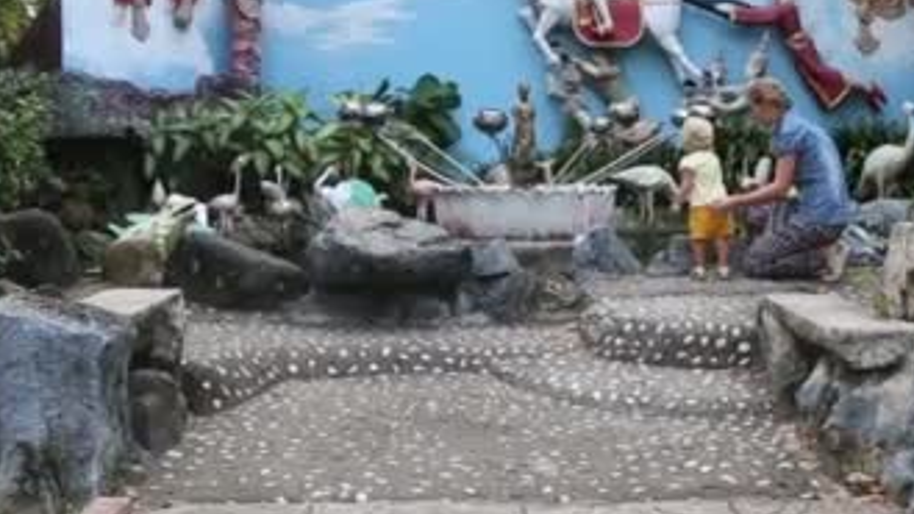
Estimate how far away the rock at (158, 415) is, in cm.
611.3
